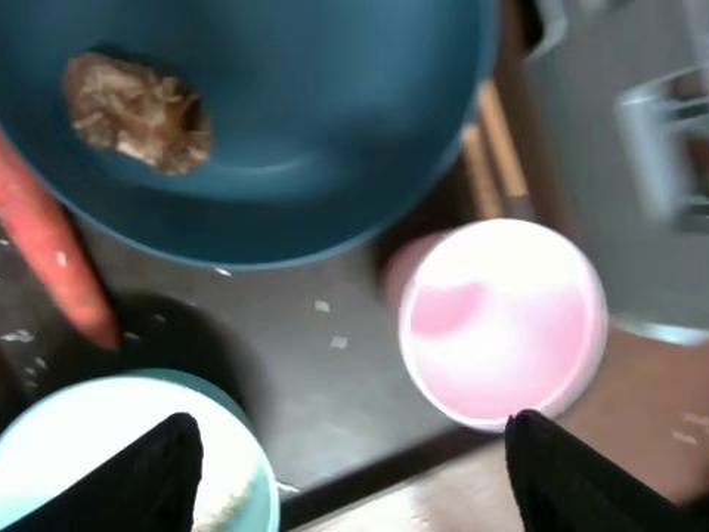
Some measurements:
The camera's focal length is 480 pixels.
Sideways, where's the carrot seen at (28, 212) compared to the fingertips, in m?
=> 0.139 to the left
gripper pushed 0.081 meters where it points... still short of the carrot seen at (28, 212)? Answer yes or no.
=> yes
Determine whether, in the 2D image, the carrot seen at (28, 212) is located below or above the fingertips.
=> above
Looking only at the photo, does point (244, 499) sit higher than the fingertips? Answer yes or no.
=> no
